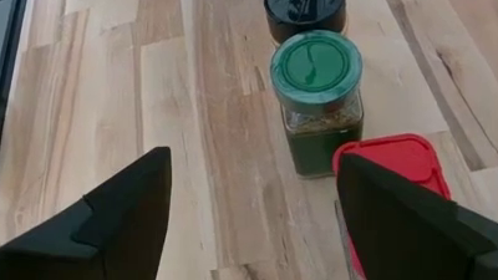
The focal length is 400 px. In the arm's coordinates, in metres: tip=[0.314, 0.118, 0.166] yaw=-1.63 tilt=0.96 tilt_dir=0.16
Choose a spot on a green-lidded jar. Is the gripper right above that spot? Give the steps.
Green-lidded jar: pixel (315, 64)
Going straight down, the gripper lands at: (317, 273)
Error right in the picture ≈ 0.018 m
Error up in the picture ≈ 0.080 m
Picture right, in the arm's axes = (cos(yaw), sin(yaw)) = (cos(-1.63), sin(-1.63)) = (-0.059, -0.998)
Picture up, in the arm's axes = (-sin(yaw), cos(yaw)) = (0.998, -0.059)
Move = error right × picture right + error up × picture up = 0.018 × (-0.059, -0.998) + 0.080 × (0.998, -0.059) = (0.079, -0.023) m
Goal = tip + move = (0.314, 0.118) + (0.079, -0.023) = (0.393, 0.095) m
Distance to move = √(0.079² + (-0.023)²) = 0.082 m
Lined up (within 0.02 m)? 0.082 ≥ 0.02, so no
